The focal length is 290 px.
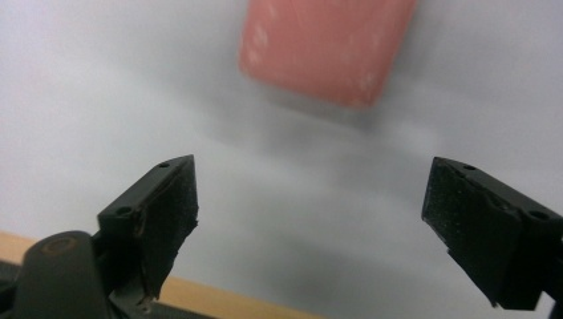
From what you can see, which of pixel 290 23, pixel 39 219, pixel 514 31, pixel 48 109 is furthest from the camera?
pixel 39 219

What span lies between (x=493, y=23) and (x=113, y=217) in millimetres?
147

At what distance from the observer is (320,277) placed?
0.530ft

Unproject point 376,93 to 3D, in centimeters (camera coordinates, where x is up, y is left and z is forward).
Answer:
(2.3, -3.4, 10.0)

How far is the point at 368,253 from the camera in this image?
15.4 centimetres

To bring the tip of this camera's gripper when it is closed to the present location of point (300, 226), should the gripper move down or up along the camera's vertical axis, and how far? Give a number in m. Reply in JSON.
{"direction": "down", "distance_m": 0.026}

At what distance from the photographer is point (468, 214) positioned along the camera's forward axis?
7.8 centimetres

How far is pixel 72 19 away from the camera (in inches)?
4.80

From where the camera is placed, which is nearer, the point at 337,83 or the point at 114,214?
the point at 114,214

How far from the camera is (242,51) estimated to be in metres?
0.098

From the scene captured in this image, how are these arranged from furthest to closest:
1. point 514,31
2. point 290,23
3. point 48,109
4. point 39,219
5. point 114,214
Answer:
point 39,219 > point 48,109 > point 514,31 > point 290,23 > point 114,214

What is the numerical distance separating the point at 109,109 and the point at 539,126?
19.5cm

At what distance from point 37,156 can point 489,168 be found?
222 mm

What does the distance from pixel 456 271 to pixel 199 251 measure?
140 millimetres

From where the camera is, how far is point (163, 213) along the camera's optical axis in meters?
0.076

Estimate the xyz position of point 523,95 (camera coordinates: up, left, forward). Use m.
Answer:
(0.028, -0.104, 0.122)

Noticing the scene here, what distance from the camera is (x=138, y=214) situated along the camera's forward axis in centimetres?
6.5

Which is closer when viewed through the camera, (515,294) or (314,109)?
(515,294)

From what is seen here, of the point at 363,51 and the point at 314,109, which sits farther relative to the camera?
the point at 314,109

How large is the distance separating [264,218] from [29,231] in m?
0.136

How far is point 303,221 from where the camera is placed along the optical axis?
15.0 cm

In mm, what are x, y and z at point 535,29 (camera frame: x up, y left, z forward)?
(51, -101, 113)

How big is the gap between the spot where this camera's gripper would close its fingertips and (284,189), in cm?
3.3

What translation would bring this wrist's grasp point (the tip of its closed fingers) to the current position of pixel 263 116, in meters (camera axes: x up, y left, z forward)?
(0.028, 0.017, 0.019)

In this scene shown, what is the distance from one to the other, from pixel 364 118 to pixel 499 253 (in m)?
0.075

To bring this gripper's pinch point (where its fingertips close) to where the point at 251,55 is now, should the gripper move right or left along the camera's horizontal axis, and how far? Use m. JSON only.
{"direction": "left", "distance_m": 0.019}

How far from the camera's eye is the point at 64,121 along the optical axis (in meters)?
0.139
